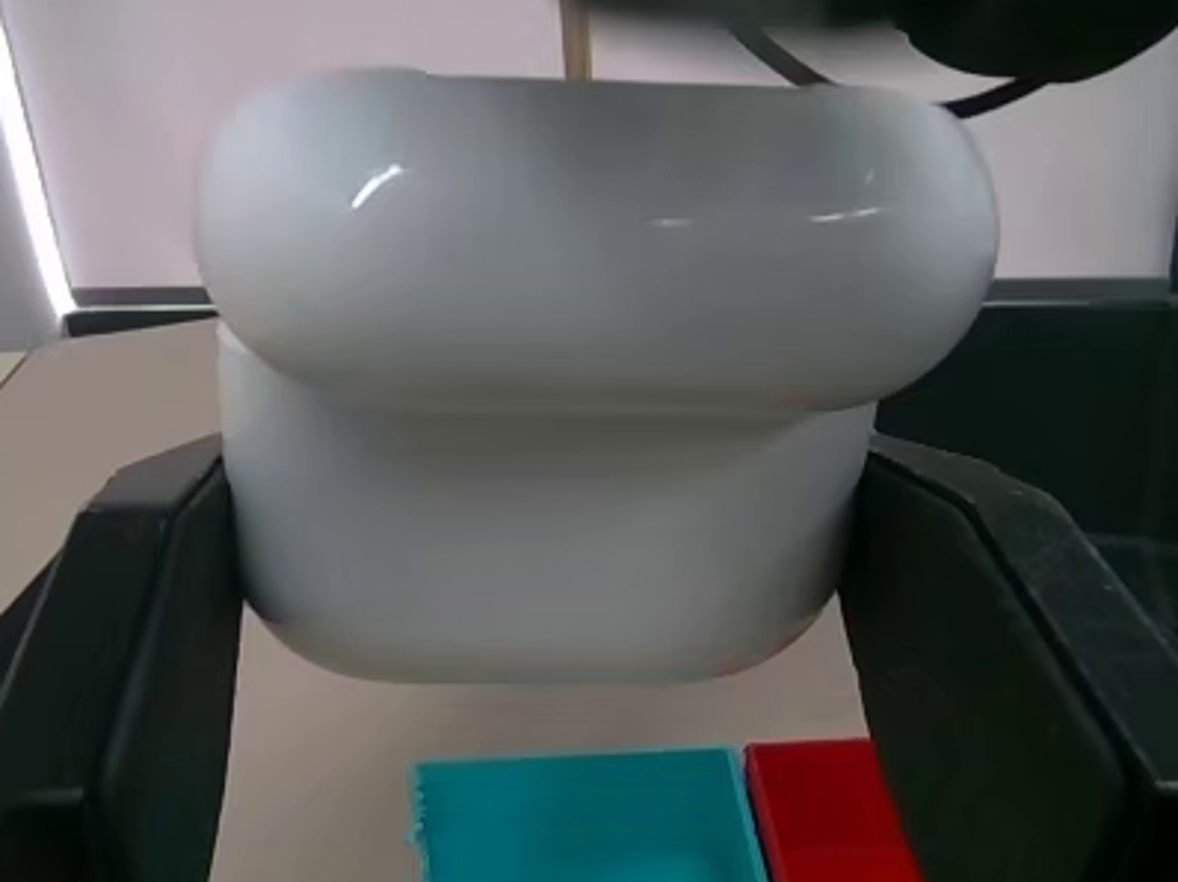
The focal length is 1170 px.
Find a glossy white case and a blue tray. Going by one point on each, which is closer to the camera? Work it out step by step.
Glossy white case: at (566, 344), depth ≈ 7.2 cm
Blue tray: at (625, 850), depth ≈ 26.1 cm
Depths: 7.2 < 26.1
Closer: glossy white case
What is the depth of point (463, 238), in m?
0.07
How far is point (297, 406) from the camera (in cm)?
8.3
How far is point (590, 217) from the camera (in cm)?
7.1
